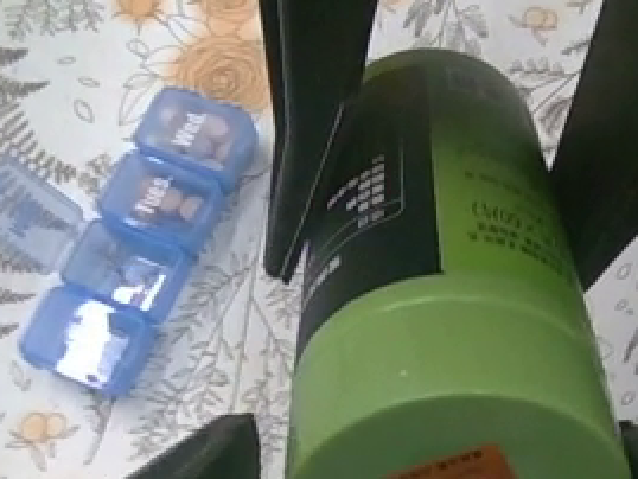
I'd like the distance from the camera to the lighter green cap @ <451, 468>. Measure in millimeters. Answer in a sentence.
The lighter green cap @ <451, 468> sits 119mm from the camera.
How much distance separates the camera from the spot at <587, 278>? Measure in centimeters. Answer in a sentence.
The z-distance from the camera to the spot at <587, 278> is 17.8cm.
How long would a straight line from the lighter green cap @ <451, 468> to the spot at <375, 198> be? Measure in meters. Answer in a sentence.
The distance of the lighter green cap @ <451, 468> from the spot at <375, 198> is about 0.052m.
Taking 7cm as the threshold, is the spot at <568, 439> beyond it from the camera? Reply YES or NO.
YES
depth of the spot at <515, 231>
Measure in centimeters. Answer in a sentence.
The spot at <515, 231> lies at roughly 14.6cm from the camera.
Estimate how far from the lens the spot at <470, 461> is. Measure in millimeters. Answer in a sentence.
Measured from the camera, the spot at <470, 461> is 119mm away.
